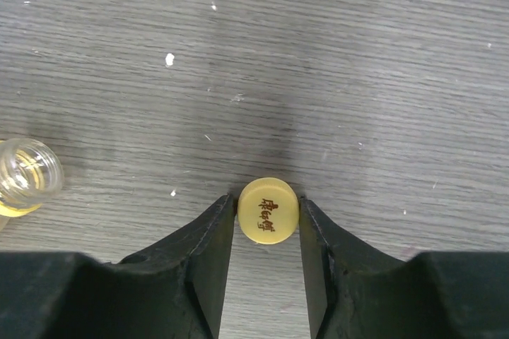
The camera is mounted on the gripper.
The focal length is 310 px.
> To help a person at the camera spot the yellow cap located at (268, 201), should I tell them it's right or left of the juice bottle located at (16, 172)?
right
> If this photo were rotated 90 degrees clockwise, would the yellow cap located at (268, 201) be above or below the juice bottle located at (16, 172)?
below
